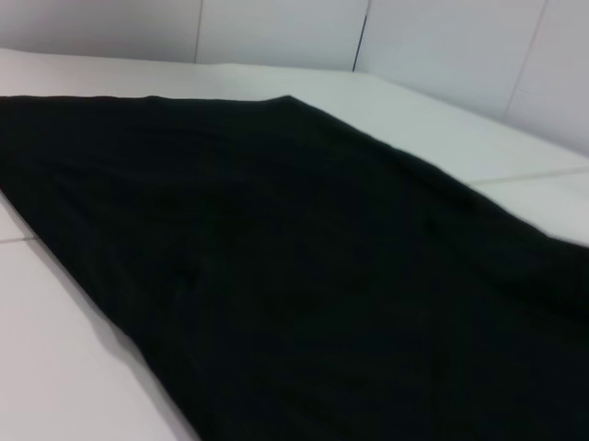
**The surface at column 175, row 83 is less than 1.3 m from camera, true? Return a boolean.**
True

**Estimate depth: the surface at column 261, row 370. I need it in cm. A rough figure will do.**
31 cm

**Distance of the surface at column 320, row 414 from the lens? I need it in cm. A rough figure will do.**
29 cm

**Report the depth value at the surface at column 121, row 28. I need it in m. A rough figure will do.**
0.93 m

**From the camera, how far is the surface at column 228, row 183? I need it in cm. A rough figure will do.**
54 cm

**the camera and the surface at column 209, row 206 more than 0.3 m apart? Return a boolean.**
True

